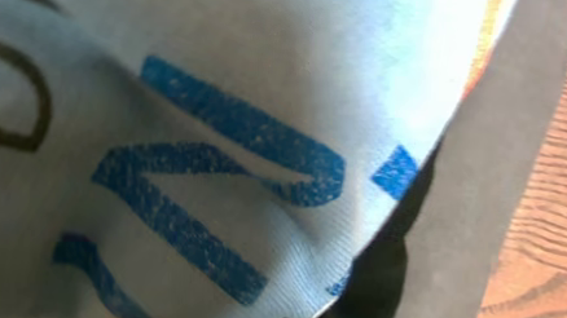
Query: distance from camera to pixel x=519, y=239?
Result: It's roughly 208mm from the lens.
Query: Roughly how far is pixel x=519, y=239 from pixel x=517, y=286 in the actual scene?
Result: I'd say 22mm.
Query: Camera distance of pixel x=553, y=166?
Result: About 206mm.
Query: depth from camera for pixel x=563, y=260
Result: 208mm, roughly.
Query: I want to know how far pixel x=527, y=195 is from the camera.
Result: Approximately 207mm.
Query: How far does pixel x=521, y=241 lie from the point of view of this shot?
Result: 208mm from the camera.
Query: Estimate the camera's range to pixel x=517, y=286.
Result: 209mm, roughly.
